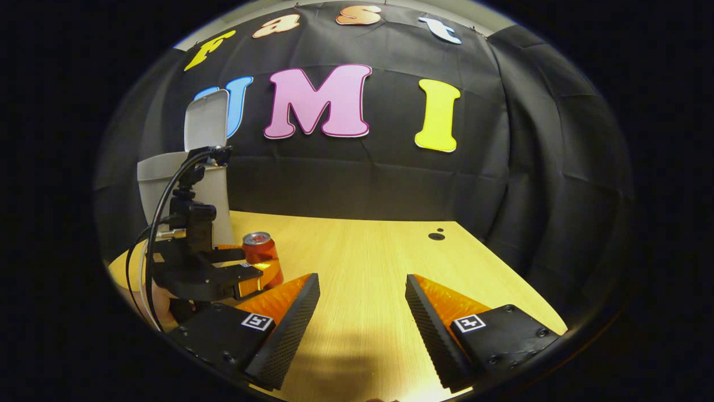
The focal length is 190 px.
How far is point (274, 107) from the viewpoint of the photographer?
19.08 inches

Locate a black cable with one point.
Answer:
(157, 215)

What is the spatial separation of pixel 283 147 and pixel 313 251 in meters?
0.386

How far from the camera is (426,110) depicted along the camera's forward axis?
1.638ft

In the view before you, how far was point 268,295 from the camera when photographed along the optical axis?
9.8 cm

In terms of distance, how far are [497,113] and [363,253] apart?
2.618 feet

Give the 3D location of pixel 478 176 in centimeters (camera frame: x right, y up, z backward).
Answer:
(46.8, 10.8, -58.4)

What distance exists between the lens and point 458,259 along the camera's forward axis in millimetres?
389

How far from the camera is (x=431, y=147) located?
0.545 m

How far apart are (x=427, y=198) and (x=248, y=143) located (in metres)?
0.681

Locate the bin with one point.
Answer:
(154, 170)

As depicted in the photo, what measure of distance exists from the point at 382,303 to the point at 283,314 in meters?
0.227

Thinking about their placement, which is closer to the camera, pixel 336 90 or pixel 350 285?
pixel 350 285

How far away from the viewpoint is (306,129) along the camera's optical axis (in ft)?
1.695

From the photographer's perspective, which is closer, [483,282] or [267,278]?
[267,278]

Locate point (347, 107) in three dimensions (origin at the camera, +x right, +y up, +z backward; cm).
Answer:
(-2.8, 32.7, -49.2)

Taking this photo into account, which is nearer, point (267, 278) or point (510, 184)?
point (267, 278)

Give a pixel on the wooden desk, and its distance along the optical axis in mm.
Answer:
(378, 257), 411 mm

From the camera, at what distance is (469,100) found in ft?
1.598

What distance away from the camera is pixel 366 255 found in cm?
41.4
